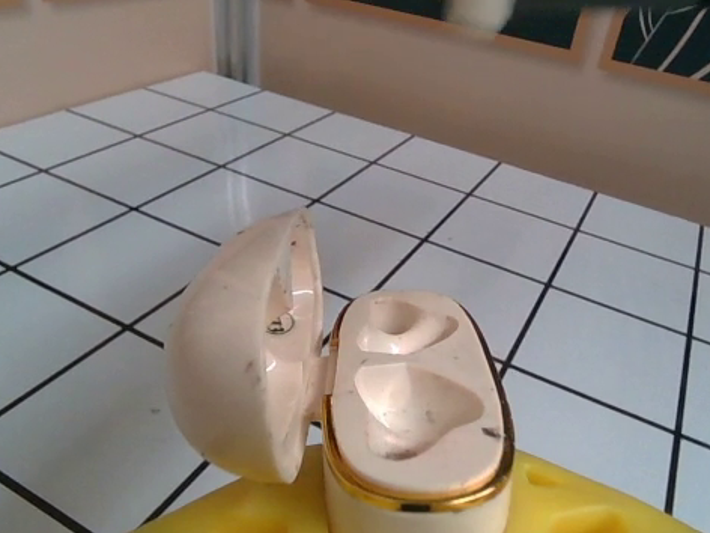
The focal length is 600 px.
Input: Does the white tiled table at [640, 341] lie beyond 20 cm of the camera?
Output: Yes
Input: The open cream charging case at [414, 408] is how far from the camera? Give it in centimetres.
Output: 8 cm
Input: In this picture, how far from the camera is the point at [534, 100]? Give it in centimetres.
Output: 63 cm
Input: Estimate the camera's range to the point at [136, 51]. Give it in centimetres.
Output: 67 cm
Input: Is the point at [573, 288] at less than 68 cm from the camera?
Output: Yes
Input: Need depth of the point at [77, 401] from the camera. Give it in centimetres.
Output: 30 cm
